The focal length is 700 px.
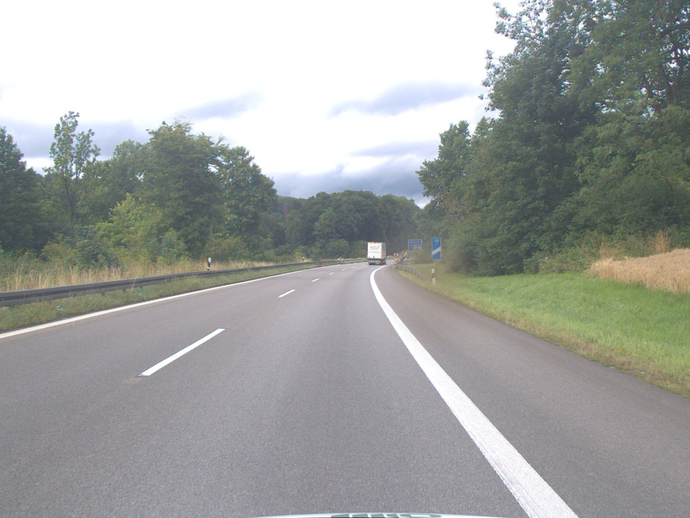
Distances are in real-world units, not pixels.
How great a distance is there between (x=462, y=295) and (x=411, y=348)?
15258 mm

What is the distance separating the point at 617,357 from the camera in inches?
425

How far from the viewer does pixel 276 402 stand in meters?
7.41

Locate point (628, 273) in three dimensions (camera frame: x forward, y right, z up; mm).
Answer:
(21367, 8719, -430)

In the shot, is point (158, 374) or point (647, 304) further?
point (647, 304)

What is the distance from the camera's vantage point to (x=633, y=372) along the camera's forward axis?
961 cm

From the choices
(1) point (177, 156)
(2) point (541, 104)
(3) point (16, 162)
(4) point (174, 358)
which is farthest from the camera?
(3) point (16, 162)

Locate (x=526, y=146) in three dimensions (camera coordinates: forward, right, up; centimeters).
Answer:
(3705, 968, 572)

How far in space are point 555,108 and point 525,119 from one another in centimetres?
192

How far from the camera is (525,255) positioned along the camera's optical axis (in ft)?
124

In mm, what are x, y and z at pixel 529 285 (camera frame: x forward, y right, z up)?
(24658, 6560, -912)

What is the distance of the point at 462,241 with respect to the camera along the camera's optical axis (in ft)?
158

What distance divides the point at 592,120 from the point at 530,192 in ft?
21.0

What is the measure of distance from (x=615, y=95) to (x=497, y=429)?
27.3 m

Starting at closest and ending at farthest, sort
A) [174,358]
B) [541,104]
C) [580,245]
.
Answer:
[174,358]
[580,245]
[541,104]

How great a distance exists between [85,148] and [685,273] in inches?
2758

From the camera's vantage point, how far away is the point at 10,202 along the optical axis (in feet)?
223

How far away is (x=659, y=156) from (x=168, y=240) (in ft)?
86.3

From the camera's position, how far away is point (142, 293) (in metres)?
23.9

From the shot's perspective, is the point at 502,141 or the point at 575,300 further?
the point at 502,141

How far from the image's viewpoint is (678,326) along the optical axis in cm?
1338

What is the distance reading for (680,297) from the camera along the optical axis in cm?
1642
